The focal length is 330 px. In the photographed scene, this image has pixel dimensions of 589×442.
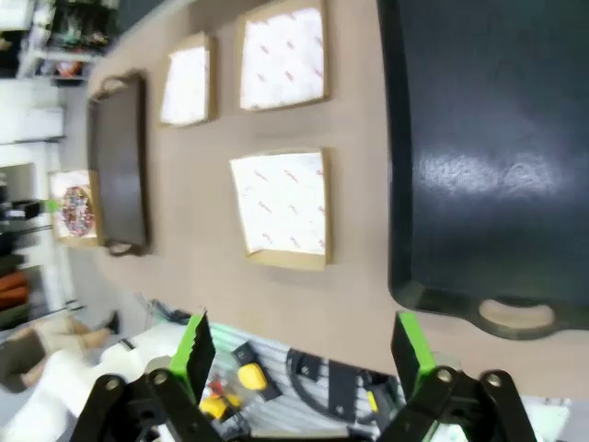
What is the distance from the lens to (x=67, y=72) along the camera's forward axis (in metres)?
2.43

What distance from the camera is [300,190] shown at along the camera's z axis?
421mm

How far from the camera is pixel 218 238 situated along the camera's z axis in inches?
20.62

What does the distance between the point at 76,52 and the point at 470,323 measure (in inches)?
128.46

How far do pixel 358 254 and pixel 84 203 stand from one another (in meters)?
0.46

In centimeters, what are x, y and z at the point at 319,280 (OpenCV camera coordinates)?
(3.2, 6.8, 43.1)

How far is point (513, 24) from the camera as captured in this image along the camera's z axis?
0.787ft

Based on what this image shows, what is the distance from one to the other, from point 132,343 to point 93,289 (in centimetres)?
277.3

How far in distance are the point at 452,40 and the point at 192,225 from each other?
18.69 inches

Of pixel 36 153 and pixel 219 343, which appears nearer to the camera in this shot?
pixel 219 343

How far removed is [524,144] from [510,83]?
6.2 cm

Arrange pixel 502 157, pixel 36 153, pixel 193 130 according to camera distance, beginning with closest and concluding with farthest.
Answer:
pixel 502 157, pixel 193 130, pixel 36 153

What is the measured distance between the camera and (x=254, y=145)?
17.80 inches

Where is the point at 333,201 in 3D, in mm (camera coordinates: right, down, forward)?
(46, -33, 400)

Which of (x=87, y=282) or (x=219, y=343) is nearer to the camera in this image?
(x=219, y=343)

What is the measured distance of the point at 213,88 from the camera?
47.3cm

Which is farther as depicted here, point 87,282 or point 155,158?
point 87,282

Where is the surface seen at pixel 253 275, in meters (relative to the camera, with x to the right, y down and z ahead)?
(-0.063, 0.071, 0.494)

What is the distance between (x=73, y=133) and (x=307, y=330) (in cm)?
364.4

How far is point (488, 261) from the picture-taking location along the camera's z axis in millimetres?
303

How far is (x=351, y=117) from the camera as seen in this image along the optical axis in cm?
36.8

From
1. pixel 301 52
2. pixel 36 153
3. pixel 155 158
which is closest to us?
pixel 301 52

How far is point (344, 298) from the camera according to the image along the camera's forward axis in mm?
414
